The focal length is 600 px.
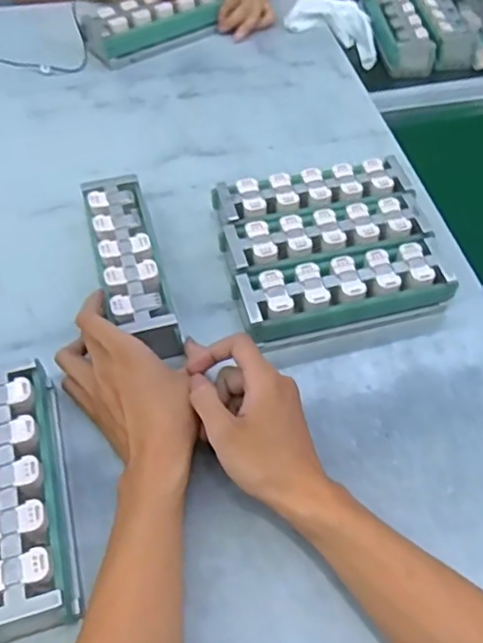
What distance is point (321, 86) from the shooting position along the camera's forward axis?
77.9 centimetres

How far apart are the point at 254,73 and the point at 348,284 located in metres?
0.401

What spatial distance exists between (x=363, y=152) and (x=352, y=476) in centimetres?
39.6

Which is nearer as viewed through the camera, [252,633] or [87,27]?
[252,633]

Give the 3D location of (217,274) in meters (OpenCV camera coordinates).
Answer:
(-0.021, -0.045, 0.591)

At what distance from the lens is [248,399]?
1.391 feet

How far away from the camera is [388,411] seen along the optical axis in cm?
48.9

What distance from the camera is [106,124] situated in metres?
0.742

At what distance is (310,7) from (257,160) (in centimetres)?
34.3

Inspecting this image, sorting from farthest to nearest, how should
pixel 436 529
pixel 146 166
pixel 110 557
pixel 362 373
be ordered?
pixel 146 166
pixel 362 373
pixel 436 529
pixel 110 557

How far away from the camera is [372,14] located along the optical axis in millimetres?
905

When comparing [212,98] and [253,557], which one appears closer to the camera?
[253,557]

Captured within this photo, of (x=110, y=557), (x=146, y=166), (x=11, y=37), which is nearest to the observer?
(x=110, y=557)

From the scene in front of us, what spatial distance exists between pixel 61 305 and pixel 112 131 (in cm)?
26.0

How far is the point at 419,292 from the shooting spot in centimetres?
52.6

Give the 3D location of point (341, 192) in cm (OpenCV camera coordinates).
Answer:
(10.0, -12.8, 59.4)

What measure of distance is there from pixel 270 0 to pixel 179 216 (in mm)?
457

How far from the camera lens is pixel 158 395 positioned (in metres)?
0.444

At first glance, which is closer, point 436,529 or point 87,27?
point 436,529

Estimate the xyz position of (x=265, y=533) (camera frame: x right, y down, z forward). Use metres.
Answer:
(0.018, 0.157, 0.433)

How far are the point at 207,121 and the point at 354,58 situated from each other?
278 mm

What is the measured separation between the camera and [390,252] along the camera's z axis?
539mm

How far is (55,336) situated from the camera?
550mm
